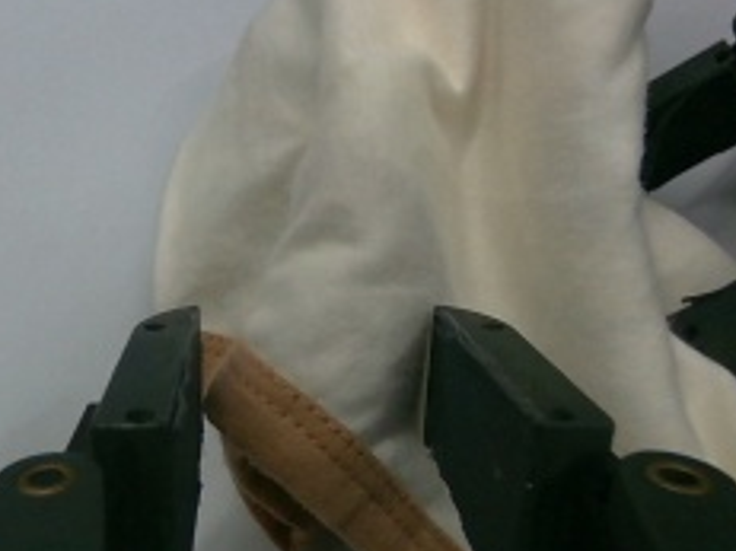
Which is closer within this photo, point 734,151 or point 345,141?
point 345,141

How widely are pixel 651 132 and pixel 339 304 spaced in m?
0.10

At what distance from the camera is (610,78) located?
10.5 centimetres

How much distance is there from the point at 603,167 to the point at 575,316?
0.02 metres

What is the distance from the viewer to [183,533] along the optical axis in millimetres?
74

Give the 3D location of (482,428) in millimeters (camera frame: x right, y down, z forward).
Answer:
(13, 18, 82)

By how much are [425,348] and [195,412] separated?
0.119 ft

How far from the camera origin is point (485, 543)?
8.0cm

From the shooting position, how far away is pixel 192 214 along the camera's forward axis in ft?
0.47

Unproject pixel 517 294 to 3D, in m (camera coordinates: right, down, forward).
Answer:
(0.023, 0.003, 0.116)

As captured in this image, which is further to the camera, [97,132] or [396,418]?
[97,132]

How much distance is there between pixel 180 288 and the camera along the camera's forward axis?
0.458ft

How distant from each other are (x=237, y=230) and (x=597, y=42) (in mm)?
68

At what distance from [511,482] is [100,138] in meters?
0.15

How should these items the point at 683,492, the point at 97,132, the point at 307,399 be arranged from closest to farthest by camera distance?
the point at 683,492 < the point at 307,399 < the point at 97,132

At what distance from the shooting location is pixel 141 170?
17.9cm

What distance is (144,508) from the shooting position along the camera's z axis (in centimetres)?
6.8

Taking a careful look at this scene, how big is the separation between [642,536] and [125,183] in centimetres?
15.0

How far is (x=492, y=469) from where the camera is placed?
0.08m

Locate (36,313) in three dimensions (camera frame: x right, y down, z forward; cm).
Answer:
(-7.7, 0.9, 15.1)

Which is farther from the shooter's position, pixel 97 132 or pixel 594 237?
pixel 97 132

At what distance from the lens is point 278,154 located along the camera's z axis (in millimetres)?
129

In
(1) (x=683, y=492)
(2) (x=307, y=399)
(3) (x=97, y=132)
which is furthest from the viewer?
(3) (x=97, y=132)
